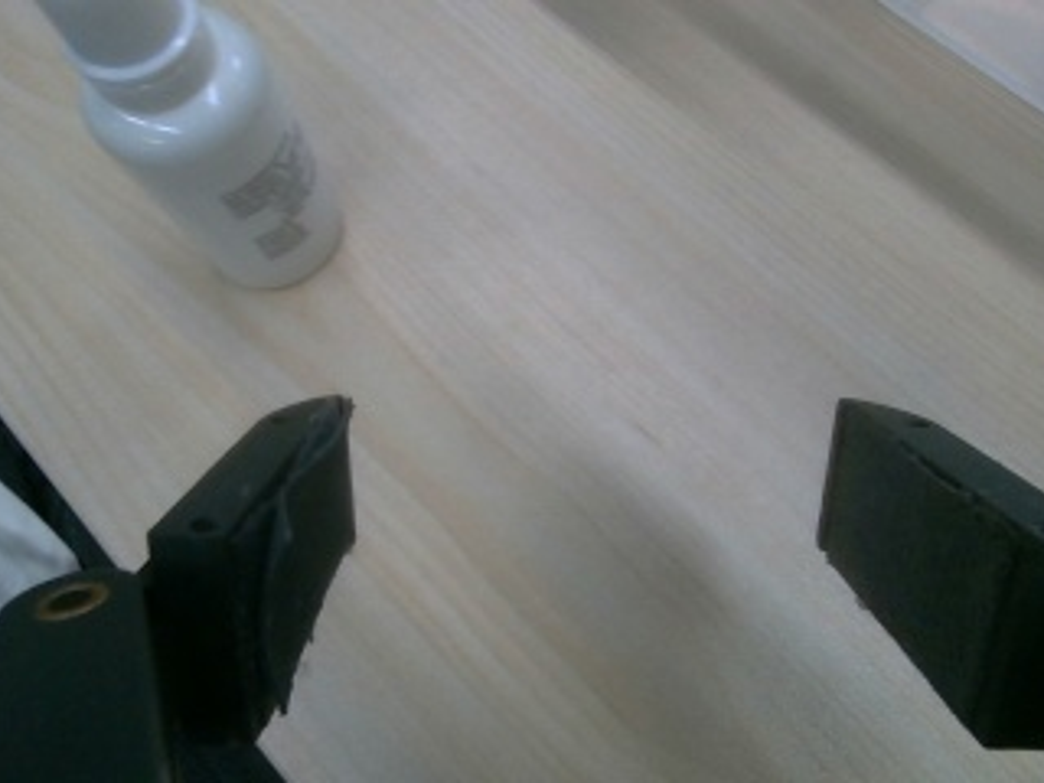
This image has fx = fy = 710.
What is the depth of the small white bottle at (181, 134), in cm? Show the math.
Real size ≈ 2.7 cm
Edges: (125, 163), (276, 87)
Size in pixels = √((276 − 125)² + (163 − 87)²) = 169 px
Depth = focal length × real size ÷ size in pixels = 710 × 2.7 ÷ 169 = 11.3 cm
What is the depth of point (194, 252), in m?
0.160
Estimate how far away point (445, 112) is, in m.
0.168
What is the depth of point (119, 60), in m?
0.098
